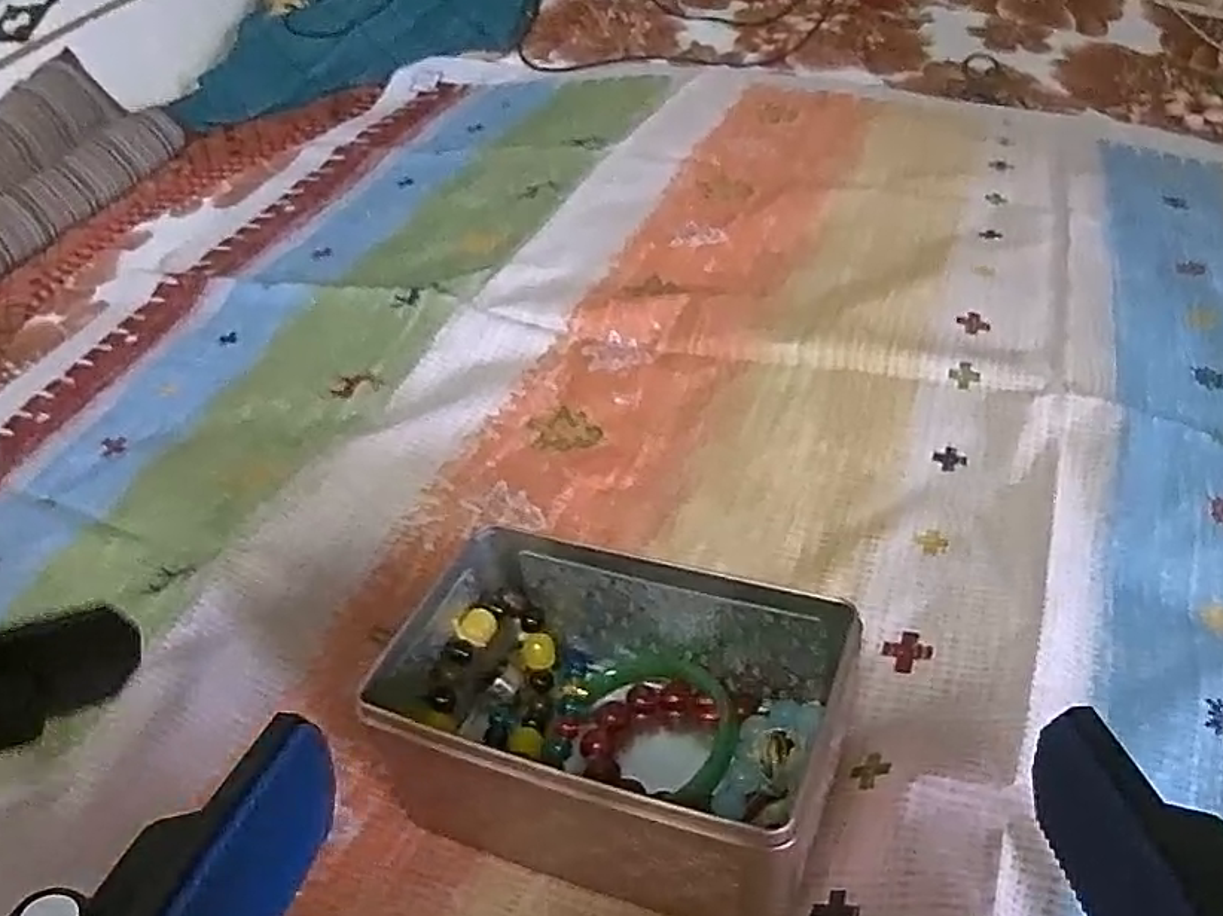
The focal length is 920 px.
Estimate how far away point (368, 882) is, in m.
0.282
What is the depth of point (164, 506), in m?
0.427
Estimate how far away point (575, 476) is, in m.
0.437
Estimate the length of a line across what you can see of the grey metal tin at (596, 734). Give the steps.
Actual span ≈ 11.2 cm
Opposite edges: (558, 878), (644, 559)
Span in pixels = √((644 - 558)² + (878 - 559)²) = 330 px
